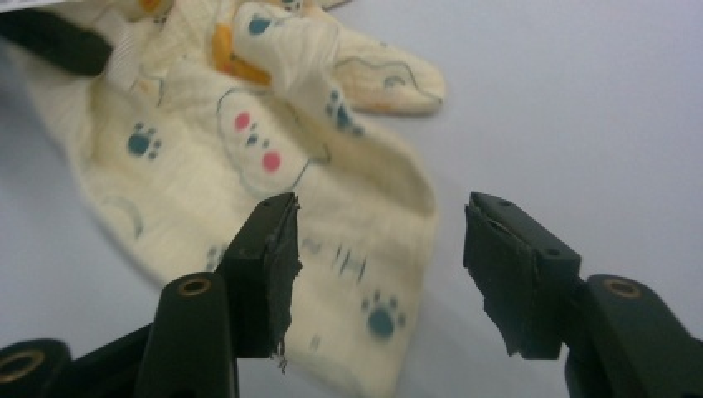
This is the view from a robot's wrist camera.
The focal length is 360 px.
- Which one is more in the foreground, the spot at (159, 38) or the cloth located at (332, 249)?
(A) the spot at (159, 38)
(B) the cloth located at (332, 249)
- (B) the cloth located at (332, 249)
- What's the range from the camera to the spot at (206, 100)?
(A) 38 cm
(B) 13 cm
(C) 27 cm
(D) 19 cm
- (D) 19 cm
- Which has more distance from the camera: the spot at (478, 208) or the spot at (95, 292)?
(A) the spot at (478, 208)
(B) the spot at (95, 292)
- (B) the spot at (95, 292)
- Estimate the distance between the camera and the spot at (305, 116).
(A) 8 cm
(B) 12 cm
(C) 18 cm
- (C) 18 cm
